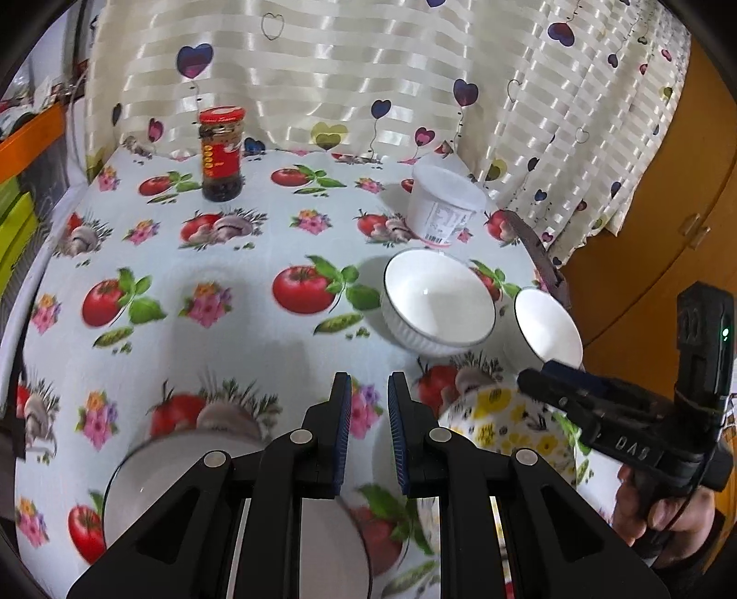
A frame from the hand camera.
Find the distance between the red-lidded sauce jar at pixel <221, 155> and the camera. Answer in m. 0.301
Find the distance between the surface at <570, 235> and the camera. Answer in m. 0.761
Find the distance between the white plastic tub at pixel <442, 205> and the camera. Answer in m. 0.349
Find the distance between the surface at <161, 390> and the camera. Answer in m. 0.194
